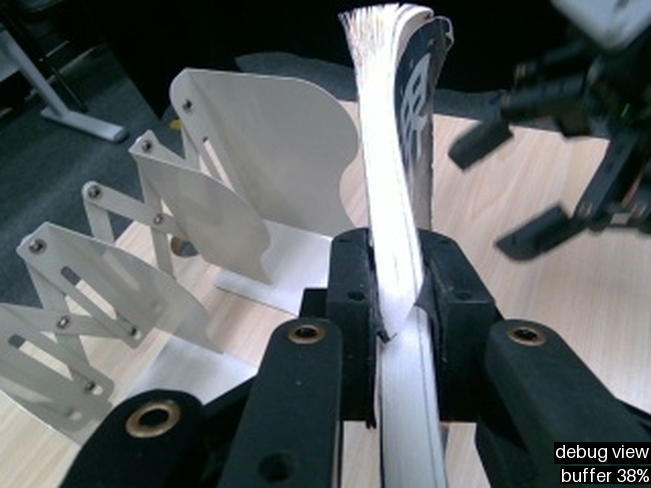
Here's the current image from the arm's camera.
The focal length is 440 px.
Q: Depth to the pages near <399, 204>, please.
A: Around 10.7 centimeters.
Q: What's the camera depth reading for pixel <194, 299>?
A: Around 26.6 centimeters.
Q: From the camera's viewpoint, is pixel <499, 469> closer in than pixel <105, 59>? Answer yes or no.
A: Yes.
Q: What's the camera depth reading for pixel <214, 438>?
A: Around 6.4 centimeters.
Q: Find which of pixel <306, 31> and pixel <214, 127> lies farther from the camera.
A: Pixel <306, 31>.
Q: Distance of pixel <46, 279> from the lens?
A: Around 29.0 centimeters.
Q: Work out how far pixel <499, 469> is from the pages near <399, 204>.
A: Around 6.1 centimeters.
